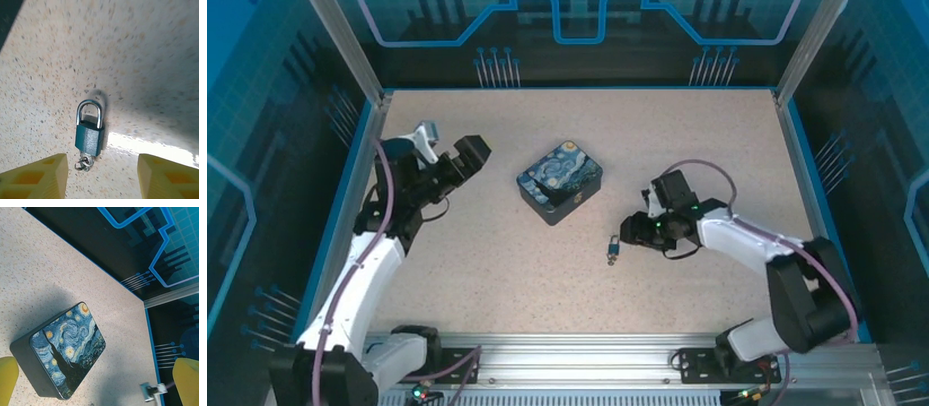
Query: State whether the tin @ [68, 352] appears left or right of the gripper.
Result: The tin @ [68, 352] lies to the gripper's left.
Query: How far ahead of your fingertips is the tin @ [68, 352], counting only the way the gripper faces?
Result: Along the gripper's pointing direction, the tin @ [68, 352] lies ahead of the fingertips by 6.4 inches.
